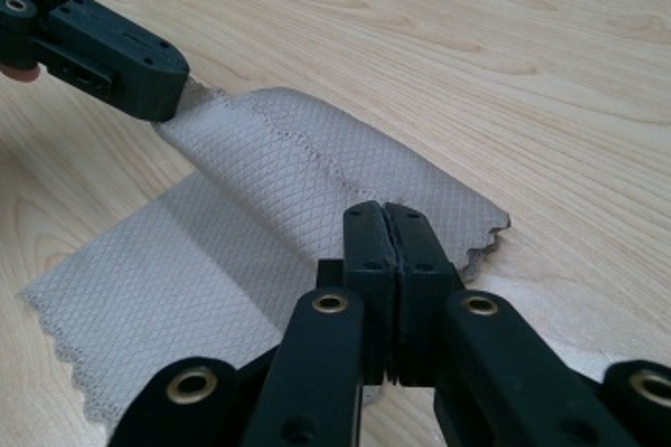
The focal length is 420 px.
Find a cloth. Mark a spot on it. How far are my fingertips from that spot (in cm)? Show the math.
Where the fingertips would meet: pixel (379, 249), depth ≈ 11.2 cm
Cloth: pixel (180, 288), depth ≈ 16.1 cm
Forward = object depth - fingertip depth = 16.1 - 11.2 = 4.9 cm
Right of the fingertips ≈ -7.3 cm
Down from the fingertips ≈ 1.8 cm
Straight-line distance = √(forward² + right² + down²) = √(4.9² + (-7.3)² + 1.8²) = 9.0 cm
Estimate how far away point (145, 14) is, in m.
0.296
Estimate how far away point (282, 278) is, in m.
0.158
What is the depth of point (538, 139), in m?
0.184
